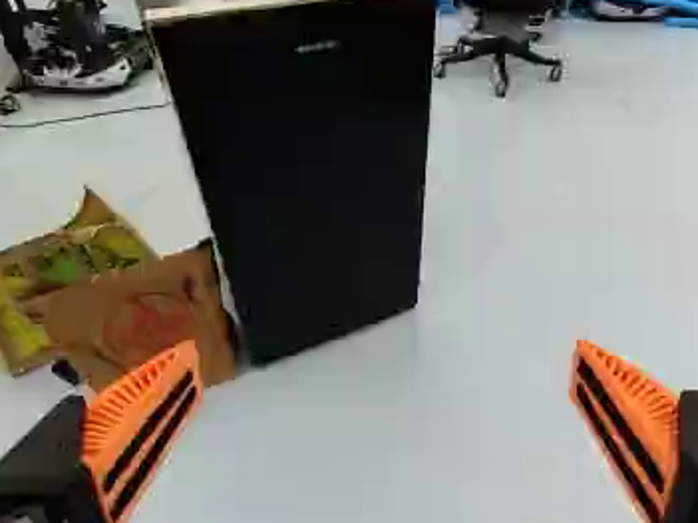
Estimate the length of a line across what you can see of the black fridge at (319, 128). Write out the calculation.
True span: about 43.8 cm
Edges: (193, 168), (428, 94)
Apparent span = sqrt((428 - 193)^2 + (168 - 94)^2) = 246 px
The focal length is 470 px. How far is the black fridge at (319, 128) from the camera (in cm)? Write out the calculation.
Depth = focal length * true span / apparent span = 470 * 43.8 / 246 = 83.7 cm
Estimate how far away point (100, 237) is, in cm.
111.4
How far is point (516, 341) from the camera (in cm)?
119.2
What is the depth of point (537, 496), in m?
0.915
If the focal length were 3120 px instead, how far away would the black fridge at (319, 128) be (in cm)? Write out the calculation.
Depth = focal length * true span / apparent span = 3120 * 43.8 / 246 = 555.5 cm
